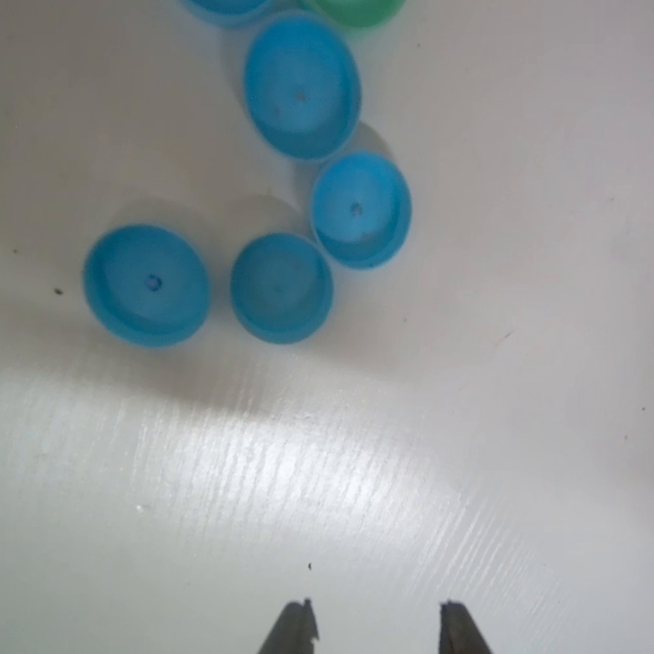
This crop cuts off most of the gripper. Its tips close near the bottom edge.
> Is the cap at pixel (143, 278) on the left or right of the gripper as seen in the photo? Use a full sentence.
Relative to the gripper, the cap at pixel (143, 278) is on the left.
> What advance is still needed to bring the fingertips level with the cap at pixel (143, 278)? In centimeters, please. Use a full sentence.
To be level with the cap at pixel (143, 278), the gripper must still advance 3.9 centimetres.
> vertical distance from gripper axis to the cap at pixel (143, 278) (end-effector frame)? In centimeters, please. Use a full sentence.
In the eye-in-hand camera, the up/down gap between the gripper's aim and the cap at pixel (143, 278) is 6.1 centimetres up.
